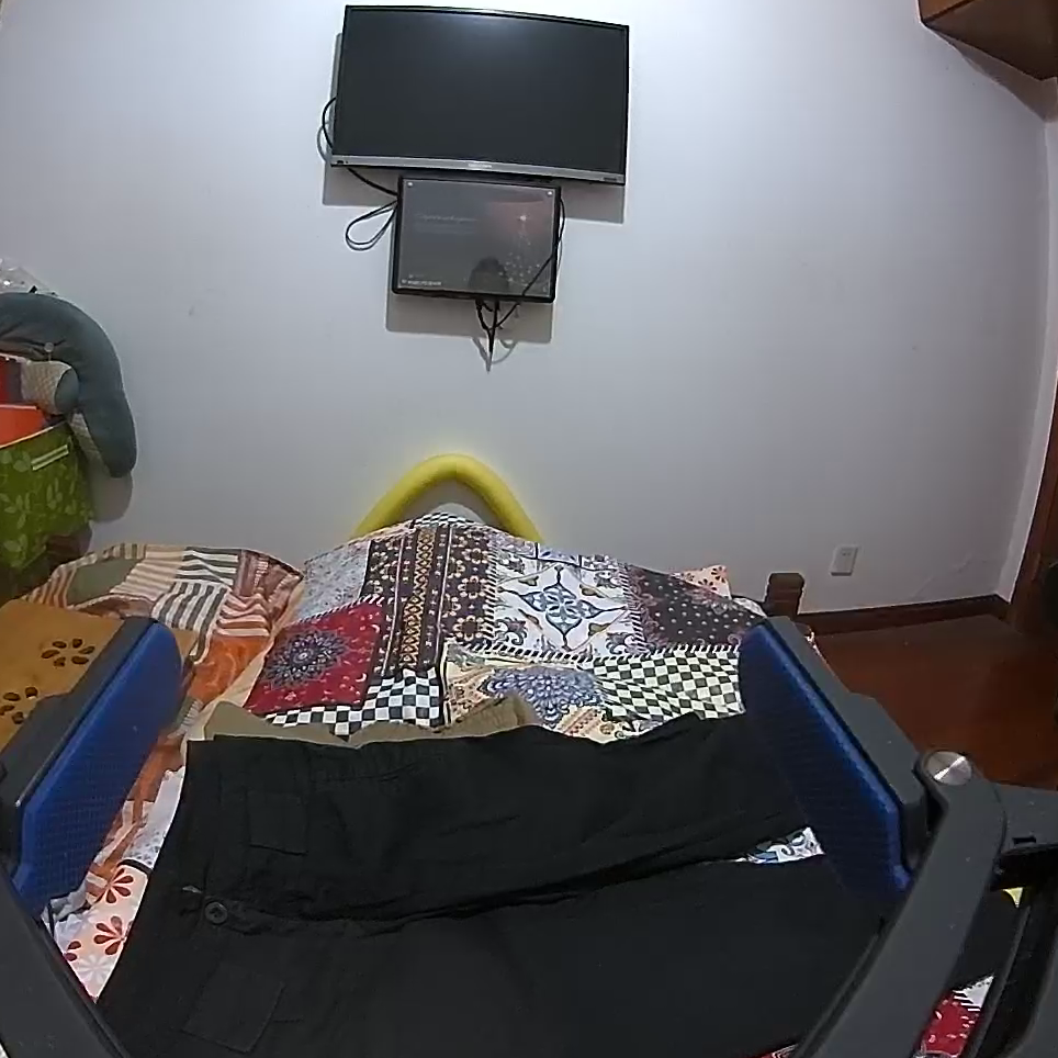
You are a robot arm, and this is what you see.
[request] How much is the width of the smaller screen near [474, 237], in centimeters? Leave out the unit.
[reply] 40.2
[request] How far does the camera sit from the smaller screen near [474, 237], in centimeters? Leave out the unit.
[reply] 157.7
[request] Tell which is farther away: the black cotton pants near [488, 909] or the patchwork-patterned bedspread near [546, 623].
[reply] patchwork-patterned bedspread
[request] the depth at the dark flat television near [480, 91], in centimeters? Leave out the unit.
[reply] 150.7
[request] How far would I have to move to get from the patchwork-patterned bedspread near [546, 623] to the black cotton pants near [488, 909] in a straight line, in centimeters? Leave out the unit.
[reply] 49.3
